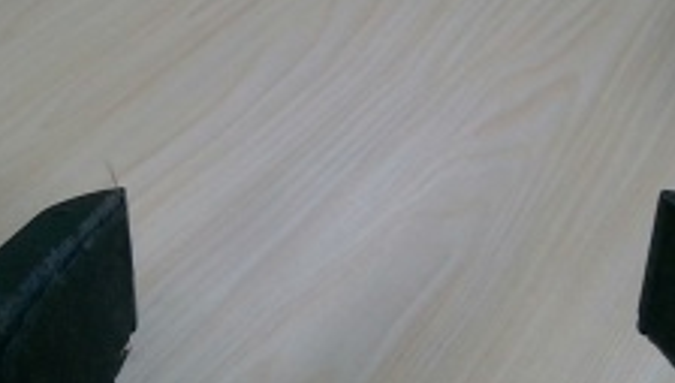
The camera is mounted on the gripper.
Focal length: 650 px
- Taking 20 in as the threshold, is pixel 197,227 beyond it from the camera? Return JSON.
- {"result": false}
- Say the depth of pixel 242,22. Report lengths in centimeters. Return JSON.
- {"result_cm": 35.6}
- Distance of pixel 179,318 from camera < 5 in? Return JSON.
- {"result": false}
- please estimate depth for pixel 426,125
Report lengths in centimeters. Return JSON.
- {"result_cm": 31.8}
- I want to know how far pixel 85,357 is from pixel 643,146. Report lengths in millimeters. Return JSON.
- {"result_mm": 296}
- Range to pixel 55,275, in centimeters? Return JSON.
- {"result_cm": 7.3}
